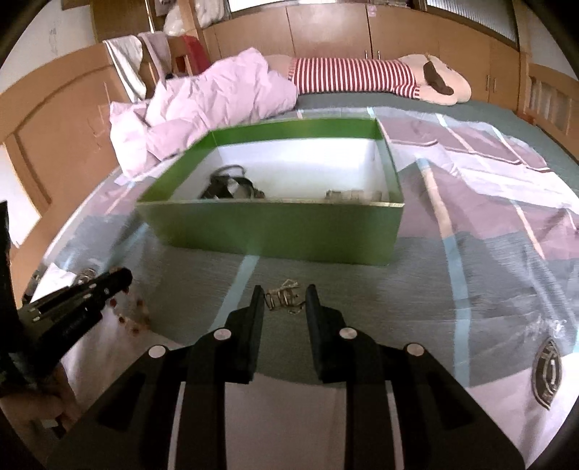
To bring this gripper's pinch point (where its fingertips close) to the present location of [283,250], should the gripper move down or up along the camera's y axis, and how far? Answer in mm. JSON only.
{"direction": "up", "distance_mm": 23}

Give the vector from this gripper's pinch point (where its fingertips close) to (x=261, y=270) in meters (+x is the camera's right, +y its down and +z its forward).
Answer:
(-0.025, -0.003, 0.082)

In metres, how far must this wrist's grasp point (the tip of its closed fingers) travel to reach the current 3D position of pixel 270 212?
0.071

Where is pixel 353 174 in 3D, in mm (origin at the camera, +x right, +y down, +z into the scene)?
(95, -87, 299)

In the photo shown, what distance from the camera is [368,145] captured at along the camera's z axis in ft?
0.969

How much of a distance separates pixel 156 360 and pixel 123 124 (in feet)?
2.138

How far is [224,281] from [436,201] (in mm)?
250

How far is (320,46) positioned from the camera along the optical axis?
773 mm

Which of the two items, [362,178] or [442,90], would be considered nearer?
[362,178]

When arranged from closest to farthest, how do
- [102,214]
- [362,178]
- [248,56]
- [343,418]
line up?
[343,418]
[362,178]
[102,214]
[248,56]

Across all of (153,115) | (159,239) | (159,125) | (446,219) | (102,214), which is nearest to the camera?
(446,219)

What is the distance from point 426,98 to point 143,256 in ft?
3.087

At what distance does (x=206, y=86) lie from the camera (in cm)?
48.3

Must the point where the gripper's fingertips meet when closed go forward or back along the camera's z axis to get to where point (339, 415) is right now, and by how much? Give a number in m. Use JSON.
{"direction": "back", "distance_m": 0.018}

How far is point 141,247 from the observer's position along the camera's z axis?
0.265m

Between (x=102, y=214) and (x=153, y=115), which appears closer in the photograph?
(x=102, y=214)

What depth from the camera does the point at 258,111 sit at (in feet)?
1.694

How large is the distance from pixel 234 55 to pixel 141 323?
1229mm

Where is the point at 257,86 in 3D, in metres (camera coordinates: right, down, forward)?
(-0.077, -0.400, 0.498)

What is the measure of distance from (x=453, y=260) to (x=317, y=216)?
0.479ft

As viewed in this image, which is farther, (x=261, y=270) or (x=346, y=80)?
(x=346, y=80)

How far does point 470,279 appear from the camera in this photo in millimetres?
152

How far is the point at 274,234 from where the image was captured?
0.192 meters

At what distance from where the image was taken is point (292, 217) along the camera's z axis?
0.171 m

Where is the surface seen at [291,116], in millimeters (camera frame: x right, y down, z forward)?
(15, -312, 529)

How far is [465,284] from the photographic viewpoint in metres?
0.151

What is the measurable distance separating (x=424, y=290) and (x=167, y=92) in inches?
27.41
